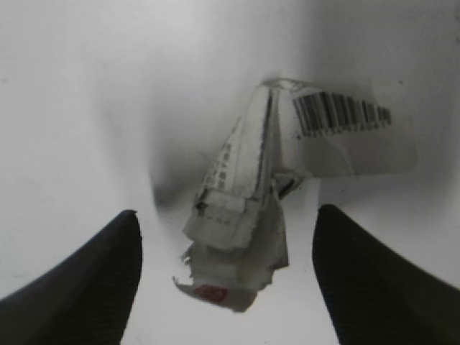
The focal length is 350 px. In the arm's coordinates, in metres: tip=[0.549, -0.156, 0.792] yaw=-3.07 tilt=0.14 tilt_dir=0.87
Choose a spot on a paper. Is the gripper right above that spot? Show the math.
Paper: pixel (300, 132)
Spot straight below the gripper: (228, 233)
Gap right in the image ~ 0.023 m
Gap up in the image ~ 0.029 m
Image right, in the arm's axes = (cos(yaw), sin(yaw)) = (cos(-3.07), sin(-3.07)) = (-0.997, -0.072)
Image up, in the arm's axes = (-sin(yaw), cos(yaw)) = (0.072, -0.997)
Move = gap right * image right + gap up * image up = 0.023 * (-0.997, -0.072) + 0.029 * (0.072, -0.997) = (-0.021, -0.031) m
Target = tip + move = (0.549, -0.156) + (-0.021, -0.031) = (0.528, -0.187) m
Length of the move = sqrt((-0.021)**2 + (-0.031)**2) = 0.037 m
Lined up (within 0.02 m)? 0.037 >= 0.02, so no
